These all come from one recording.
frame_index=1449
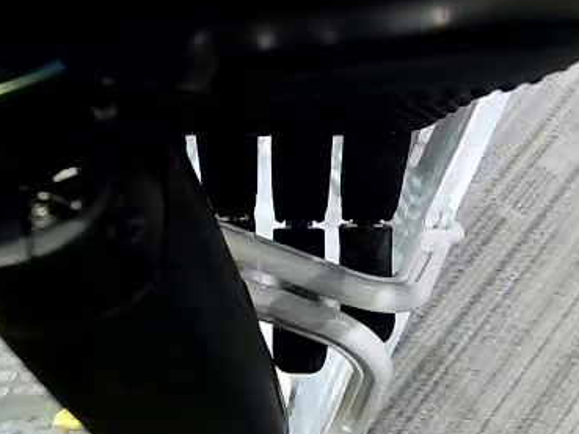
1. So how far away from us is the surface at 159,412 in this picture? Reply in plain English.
The depth is 2.7 inches.
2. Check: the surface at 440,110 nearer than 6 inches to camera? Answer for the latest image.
Yes
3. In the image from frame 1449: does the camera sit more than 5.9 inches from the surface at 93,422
No
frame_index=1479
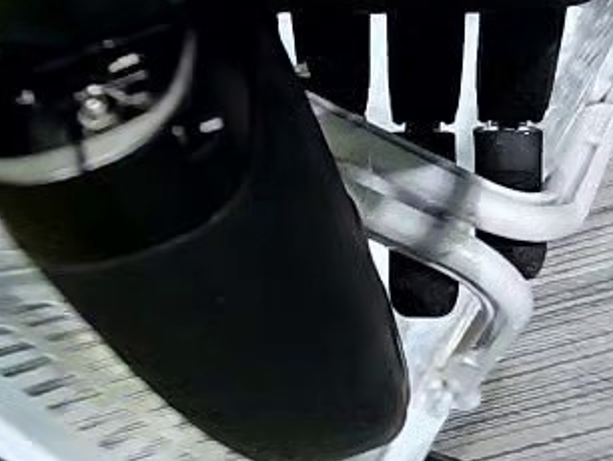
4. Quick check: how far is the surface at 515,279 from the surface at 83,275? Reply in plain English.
Around 3.3 inches, point to point.
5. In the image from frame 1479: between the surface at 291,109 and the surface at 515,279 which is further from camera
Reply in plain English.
The surface at 515,279 is farther.
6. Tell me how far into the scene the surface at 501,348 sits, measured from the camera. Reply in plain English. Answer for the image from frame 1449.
Approximately 24.0 inches.
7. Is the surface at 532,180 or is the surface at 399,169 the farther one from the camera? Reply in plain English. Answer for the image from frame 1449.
The surface at 532,180, it's more distant.
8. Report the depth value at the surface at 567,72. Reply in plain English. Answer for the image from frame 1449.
Maybe 32.2 inches.
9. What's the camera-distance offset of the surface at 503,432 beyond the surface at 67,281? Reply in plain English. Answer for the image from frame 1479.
20.2 inches.
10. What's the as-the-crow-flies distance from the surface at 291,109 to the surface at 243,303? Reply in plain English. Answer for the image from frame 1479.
Roughly 0.9 inches in a straight line.
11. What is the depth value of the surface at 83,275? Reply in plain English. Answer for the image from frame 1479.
About 2.6 inches.
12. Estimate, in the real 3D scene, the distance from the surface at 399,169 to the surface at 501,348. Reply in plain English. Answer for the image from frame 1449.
approx 22.9 inches
